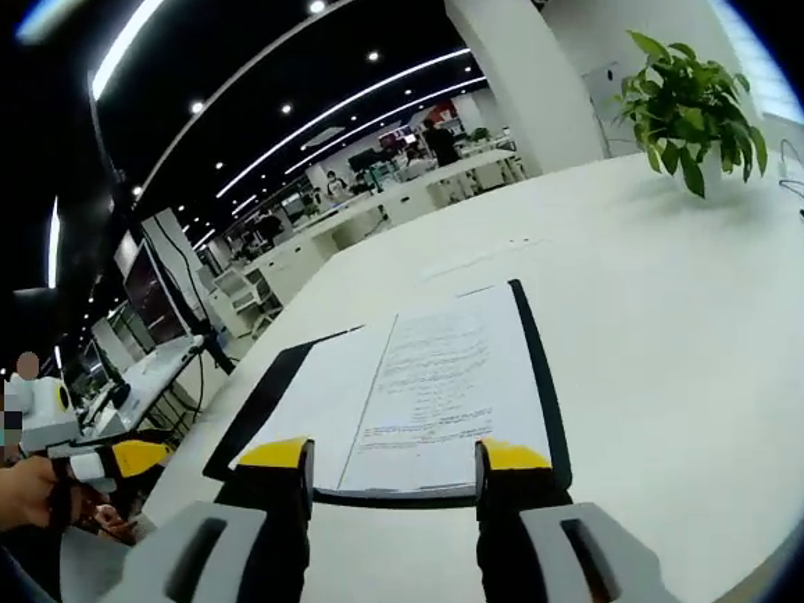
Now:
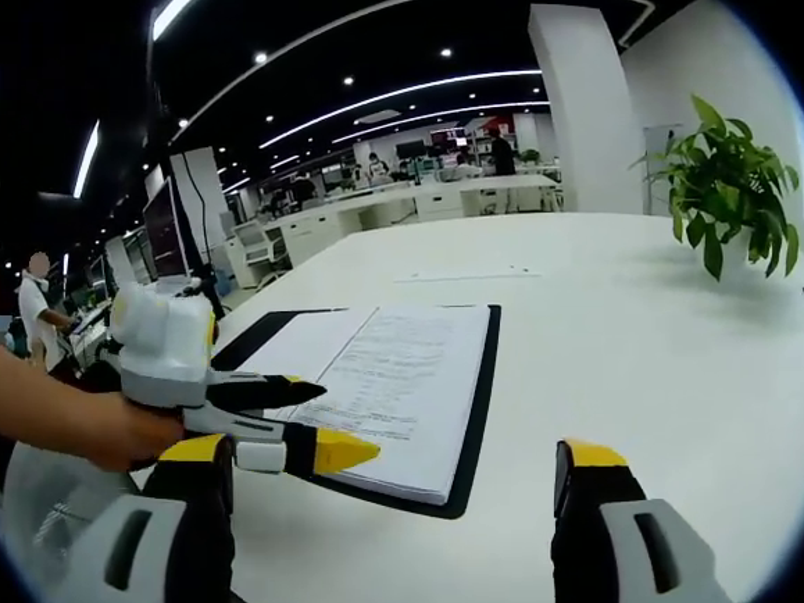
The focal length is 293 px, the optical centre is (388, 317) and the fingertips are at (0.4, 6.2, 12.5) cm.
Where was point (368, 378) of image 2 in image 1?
[421, 385]
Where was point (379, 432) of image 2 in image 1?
[457, 434]
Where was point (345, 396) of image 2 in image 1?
[404, 410]
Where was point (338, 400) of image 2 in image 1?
[398, 417]
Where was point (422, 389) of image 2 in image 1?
[482, 379]
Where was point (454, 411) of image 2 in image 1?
[524, 387]
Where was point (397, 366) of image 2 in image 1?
[446, 364]
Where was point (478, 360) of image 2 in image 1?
[522, 334]
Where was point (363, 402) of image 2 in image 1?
[426, 410]
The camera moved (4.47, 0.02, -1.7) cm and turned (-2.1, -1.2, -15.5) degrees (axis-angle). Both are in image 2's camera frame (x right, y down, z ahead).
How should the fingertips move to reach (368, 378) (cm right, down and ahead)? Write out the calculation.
Match in image 1: (421, 385)
Lens distortion: small
With the camera's turn undone = (421, 385) rotated by (2.1, 1.2, 15.5) degrees = (409, 381)
Disparity in x = 409 - 368 = 41 px
Pixels from centre = 409 - 388 = 21 px
Depth = (focal length * move right - pixels from centre * move ahead) / disparity = (293 * 4.47 - 21 * (-1.7)) / 41 = (1309.71 - (-35.7)) / 41 = 1345.41 / 41 = 32.8 cm
Right of the camera = (x - centre x) * depth / focal length = (368 - 388) * 32.8 / 293 = -2.2 cm
Down from the camera = (y - centre y) * depth / focal length = (378 - 317) * 32.8 / 293 = 6.8 cm
Offset = (right, down, depth) - fingertips = (-2.2, 6.8, 32.8) - (0.4, 6.2, 12.5) = (-2.6, 0.6, 20.3) cm
Between the fingers? no
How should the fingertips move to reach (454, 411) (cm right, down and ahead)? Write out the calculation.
Match in image 1: (524, 387)
Lens distortion: too large to triangulate
Depth ≈ 25.2 cm
Right of the camera ≈ 6.0 cm
Down from the camera ≈ 8.5 cm
Offset = (right, down, depth) - fingertips = (6.0, 8.5, 25.2) - (0.4, 6.2, 12.5) = (5.6, 2.3, 12.7) cm
Between the fingers? no
